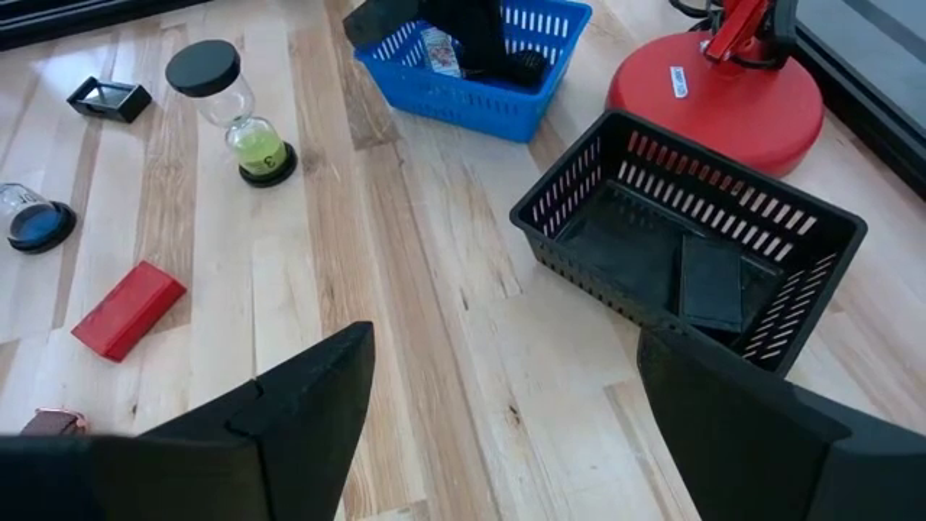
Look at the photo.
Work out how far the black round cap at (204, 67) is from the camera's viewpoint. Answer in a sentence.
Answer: The camera is 11.6 inches from the black round cap at (204, 67).
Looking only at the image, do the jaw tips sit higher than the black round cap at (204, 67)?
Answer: No.
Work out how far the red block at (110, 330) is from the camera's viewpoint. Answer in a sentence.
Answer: The camera is 11.8 inches from the red block at (110, 330).
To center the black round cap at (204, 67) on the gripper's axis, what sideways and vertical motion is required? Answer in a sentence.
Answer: The alignment correction needed for the black round cap at (204, 67) in the end effector's frame is 6.9 inches to the left and 2.7 inches up.
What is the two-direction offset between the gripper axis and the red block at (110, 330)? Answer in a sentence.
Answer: To center the red block at (110, 330) on the tool axis, the gripper moves 9.3 inches to the left and 3.5 inches down.
